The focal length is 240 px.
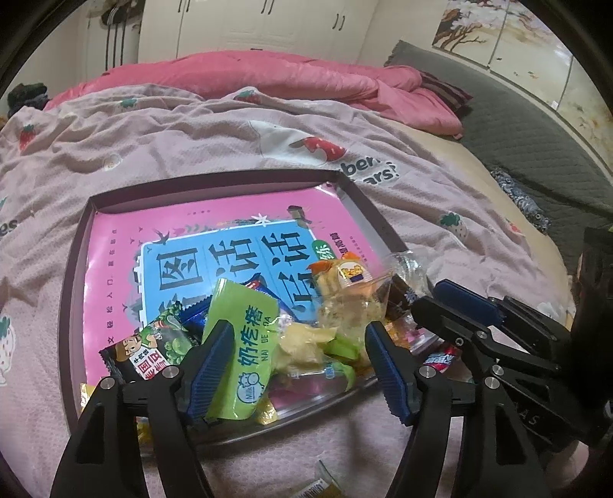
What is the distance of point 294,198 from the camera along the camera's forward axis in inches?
10.50

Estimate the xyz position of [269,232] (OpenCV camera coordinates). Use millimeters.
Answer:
(-31, -29, 227)

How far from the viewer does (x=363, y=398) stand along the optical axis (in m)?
0.15

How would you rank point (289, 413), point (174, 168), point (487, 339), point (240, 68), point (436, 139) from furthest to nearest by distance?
1. point (436, 139)
2. point (240, 68)
3. point (174, 168)
4. point (289, 413)
5. point (487, 339)

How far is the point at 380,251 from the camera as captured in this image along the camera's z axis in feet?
0.80

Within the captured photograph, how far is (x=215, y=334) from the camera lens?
10.1cm

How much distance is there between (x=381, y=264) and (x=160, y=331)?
0.21 meters

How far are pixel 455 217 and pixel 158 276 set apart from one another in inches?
15.16

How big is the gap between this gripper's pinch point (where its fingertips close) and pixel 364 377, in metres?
0.06

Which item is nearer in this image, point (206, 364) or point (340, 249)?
point (206, 364)

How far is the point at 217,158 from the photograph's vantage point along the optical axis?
0.29 metres

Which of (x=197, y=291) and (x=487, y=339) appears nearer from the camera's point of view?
(x=487, y=339)

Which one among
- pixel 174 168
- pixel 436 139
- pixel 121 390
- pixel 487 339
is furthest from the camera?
pixel 436 139

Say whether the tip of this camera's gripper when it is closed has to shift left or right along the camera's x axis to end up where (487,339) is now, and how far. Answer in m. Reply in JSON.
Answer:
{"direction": "right", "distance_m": 0.097}

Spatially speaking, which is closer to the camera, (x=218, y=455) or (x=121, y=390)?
(x=121, y=390)

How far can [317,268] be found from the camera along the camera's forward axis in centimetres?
18.9

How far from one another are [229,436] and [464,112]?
1756 mm

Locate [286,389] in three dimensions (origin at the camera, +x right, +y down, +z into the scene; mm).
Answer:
(-8, 70, 118)

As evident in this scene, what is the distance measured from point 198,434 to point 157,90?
1.905 feet

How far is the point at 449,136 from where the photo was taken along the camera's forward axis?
99.4 cm

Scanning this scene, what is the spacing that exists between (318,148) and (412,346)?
0.954 feet

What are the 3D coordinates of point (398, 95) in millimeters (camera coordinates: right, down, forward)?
(445, -768, 825)

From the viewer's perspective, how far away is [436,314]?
0.12m

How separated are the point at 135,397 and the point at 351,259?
0.18 m

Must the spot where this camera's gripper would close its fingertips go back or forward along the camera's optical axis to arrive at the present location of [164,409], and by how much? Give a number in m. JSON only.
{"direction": "back", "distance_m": 0.076}

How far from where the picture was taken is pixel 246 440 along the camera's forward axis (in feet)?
0.38

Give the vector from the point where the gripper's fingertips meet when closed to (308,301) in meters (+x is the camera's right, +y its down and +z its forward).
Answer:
(0.006, -0.003, 0.058)
